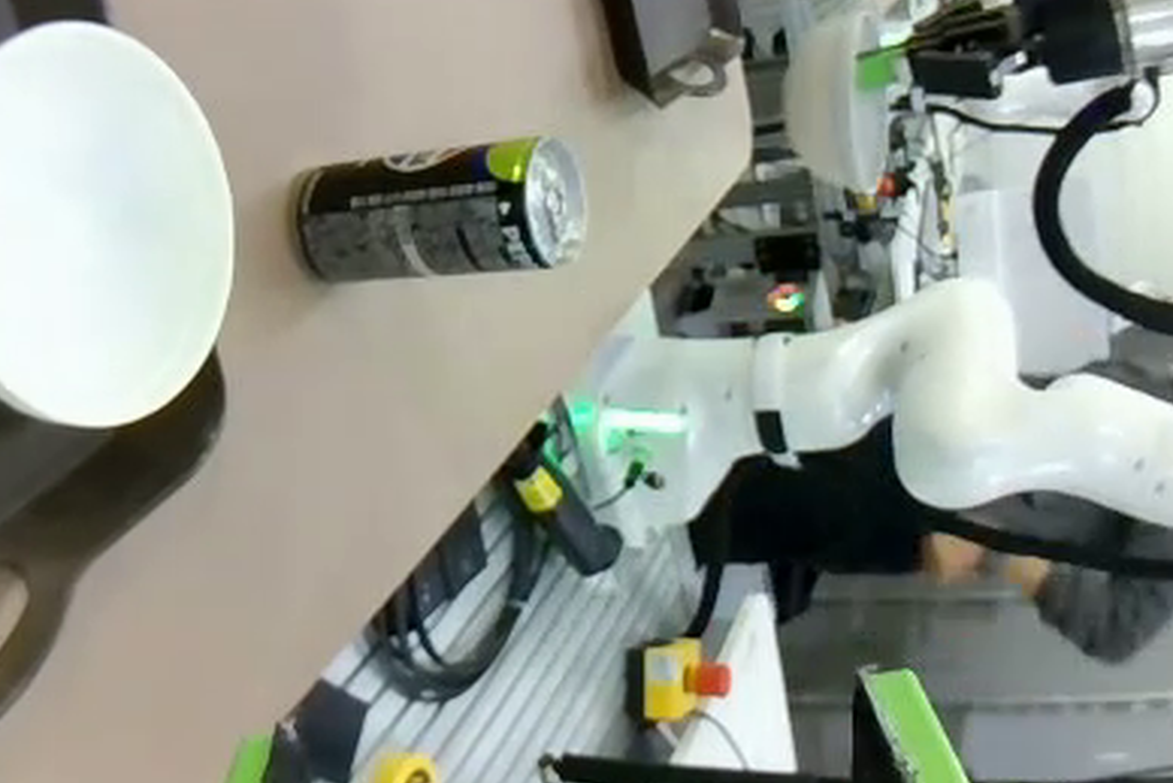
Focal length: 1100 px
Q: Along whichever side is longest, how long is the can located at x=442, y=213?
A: 12.3 centimetres
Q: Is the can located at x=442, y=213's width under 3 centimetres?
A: Nope
